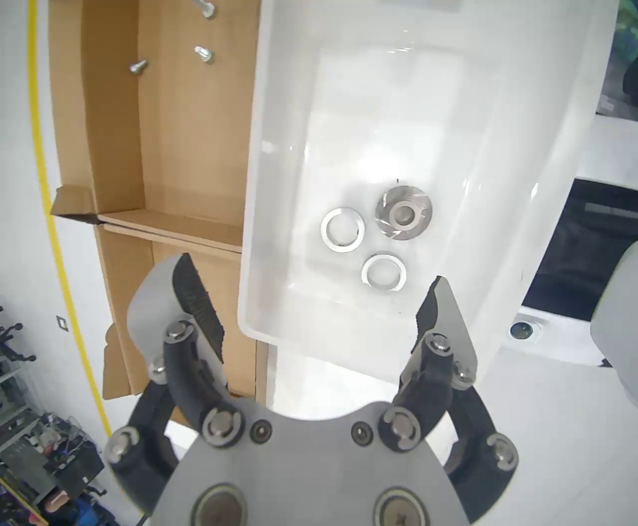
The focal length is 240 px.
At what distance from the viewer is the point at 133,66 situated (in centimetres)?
26.9

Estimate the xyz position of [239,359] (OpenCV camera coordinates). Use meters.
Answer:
(-0.115, 0.151, 0.384)

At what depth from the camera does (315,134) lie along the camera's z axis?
252 millimetres

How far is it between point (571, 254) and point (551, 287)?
90mm

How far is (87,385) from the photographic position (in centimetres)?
198.2

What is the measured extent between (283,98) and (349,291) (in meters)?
0.214

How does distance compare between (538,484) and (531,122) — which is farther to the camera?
(538,484)

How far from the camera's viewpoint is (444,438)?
1.085 ft

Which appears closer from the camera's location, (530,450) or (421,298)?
(421,298)

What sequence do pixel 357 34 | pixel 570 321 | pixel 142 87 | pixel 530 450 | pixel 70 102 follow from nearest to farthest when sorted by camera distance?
pixel 357 34 < pixel 142 87 < pixel 70 102 < pixel 570 321 < pixel 530 450

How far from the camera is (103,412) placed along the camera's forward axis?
2066mm

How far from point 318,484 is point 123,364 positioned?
588 mm

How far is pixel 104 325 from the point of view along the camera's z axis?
5.343 feet

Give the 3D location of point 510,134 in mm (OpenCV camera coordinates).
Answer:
(184, -121, 207)

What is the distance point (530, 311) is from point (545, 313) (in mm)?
34

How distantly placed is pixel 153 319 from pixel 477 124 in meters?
0.289

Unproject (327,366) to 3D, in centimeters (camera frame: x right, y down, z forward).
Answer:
(2.5, 14.6, 34.5)

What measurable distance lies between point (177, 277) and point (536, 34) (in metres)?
0.336

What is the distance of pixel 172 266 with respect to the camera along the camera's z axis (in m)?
0.092

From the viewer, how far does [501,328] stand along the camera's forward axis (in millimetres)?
260

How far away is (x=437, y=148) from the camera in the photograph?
0.744 ft

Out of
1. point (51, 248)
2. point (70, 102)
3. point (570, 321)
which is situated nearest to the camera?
point (70, 102)

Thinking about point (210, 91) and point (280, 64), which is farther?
point (210, 91)
